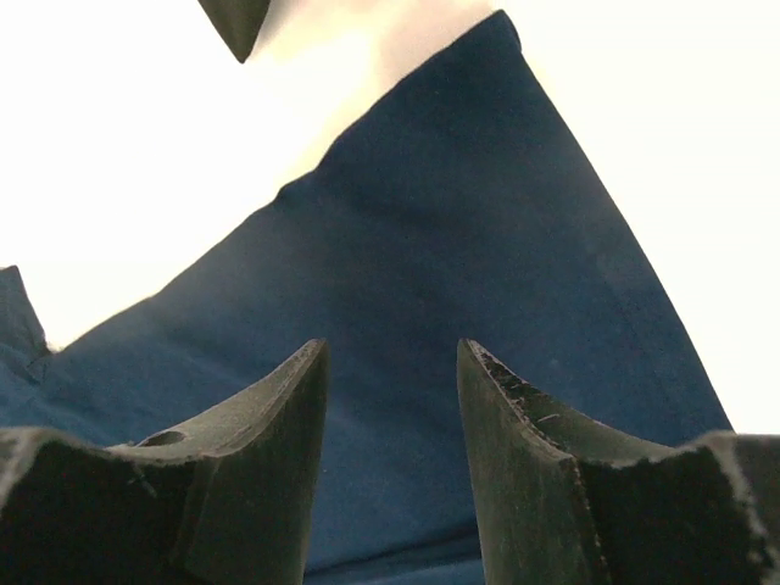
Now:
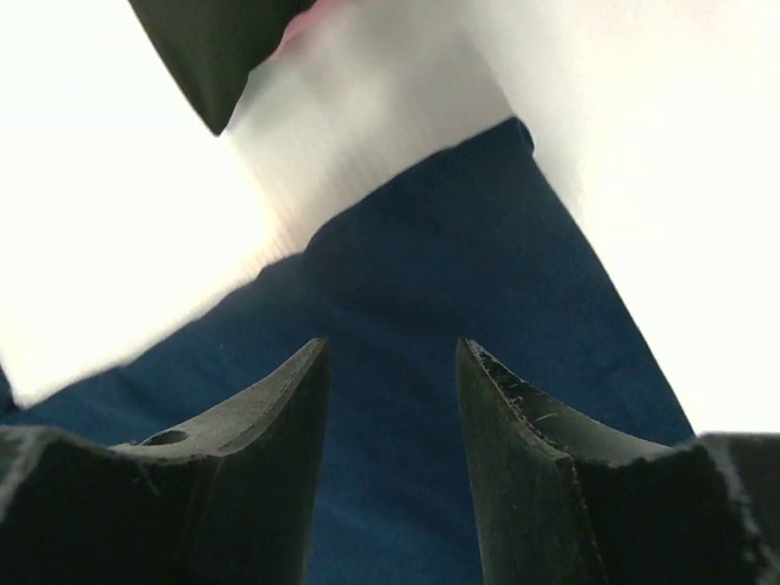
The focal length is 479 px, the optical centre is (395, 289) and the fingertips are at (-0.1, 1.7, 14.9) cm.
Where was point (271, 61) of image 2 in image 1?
out of view
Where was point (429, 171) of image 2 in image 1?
[429, 71]
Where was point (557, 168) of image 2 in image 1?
[545, 70]
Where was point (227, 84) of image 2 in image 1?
[252, 11]
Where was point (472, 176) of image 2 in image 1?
[468, 75]
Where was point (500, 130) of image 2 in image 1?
[489, 23]
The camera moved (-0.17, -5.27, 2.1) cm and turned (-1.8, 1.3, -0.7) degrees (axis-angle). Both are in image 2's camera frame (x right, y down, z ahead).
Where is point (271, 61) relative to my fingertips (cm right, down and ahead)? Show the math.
In image 1: out of view, so can't triangulate
Estimated depth ≈ 20.3 cm
Right of the camera = (x - centre x) × depth / focal length = (271 - 395) × 20.3 / 479 = -5.3 cm
Down from the camera = (y - centre y) × depth / focal length = (61 - 289) × 20.3 / 479 = -9.7 cm
From the fingertips = (right, down, depth) - fingertips = (-5.3, -9.7, 20.3) - (-0.1, 1.7, 14.9) = (-5.2, -11.4, 5.4) cm
If I closed now, would that point be between the fingertips? no
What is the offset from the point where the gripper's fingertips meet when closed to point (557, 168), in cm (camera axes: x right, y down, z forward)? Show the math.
In image 1: (545, 70)
Lens distortion: small
With the camera's turn undone = (545, 70) rotated by (1.8, -1.3, 0.7) degrees = (538, 55)
Disparity in y = 55 - 168 = -113 px
Pixels from centre = 55 - 289 = -234 px
Depth = (focal length × move down - pixels from centre × move ahead) / disparity = (479 × (-5.27) - (-234) × 2.1) / (-113) = (-2524.33 - (-491.4)) / (-113) = -2032.93 / (-113) = 18.0 cm
Right of the camera = (x - centre x) × depth / focal length = (557 - 395) × 18.0 / 479 = 6.1 cm
Down from the camera = (y - centre y) × depth / focal length = (168 - 289) × 18.0 / 479 = -4.5 cm
From the fingertips = (right, down, depth) - fingertips = (6.1, -4.5, 18.0) - (-0.1, 1.7, 14.9) = (6.2, -6.2, 3.1) cm
If I closed now, would that point be between the fingertips? no
